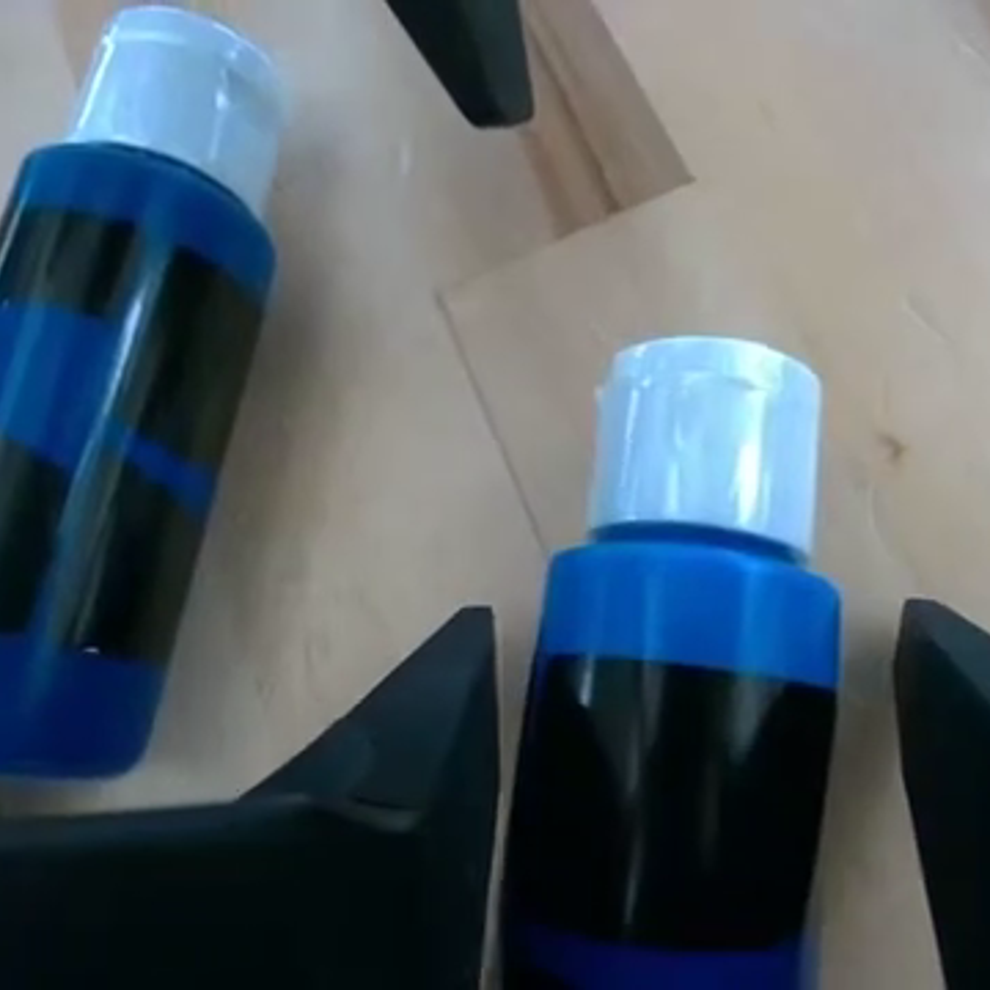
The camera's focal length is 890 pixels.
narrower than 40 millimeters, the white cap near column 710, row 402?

Yes.

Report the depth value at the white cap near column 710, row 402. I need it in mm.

97 millimeters.

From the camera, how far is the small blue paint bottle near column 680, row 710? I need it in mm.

87 millimeters.

